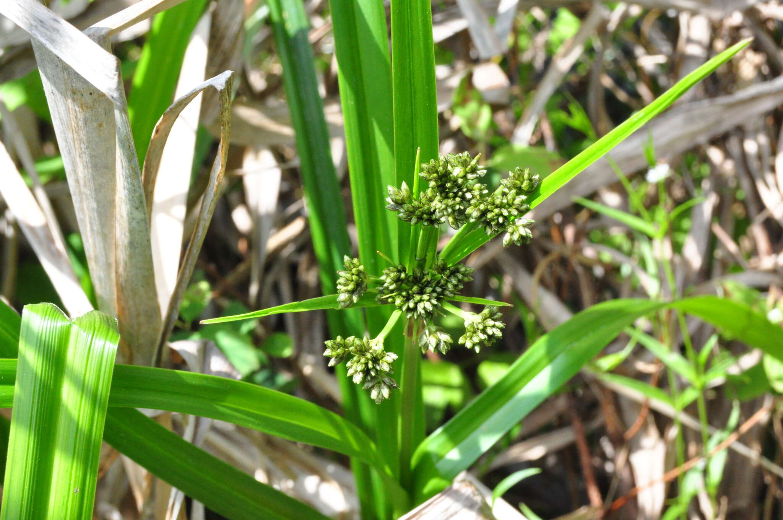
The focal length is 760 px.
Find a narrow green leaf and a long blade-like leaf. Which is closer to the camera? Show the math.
Narrow green leaf: at (590, 154), depth: about 30.1 cm
Long blade-like leaf: at (318, 180), depth: about 41.9 cm
Compare the depths: 30.1 < 41.9
Answer: narrow green leaf
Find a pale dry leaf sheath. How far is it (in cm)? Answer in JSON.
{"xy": [104, 186], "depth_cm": 36.8}
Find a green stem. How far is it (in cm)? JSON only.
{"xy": [408, 399], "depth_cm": 33.6}
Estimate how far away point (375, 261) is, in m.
0.37
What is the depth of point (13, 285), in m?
0.55
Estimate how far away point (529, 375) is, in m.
0.39
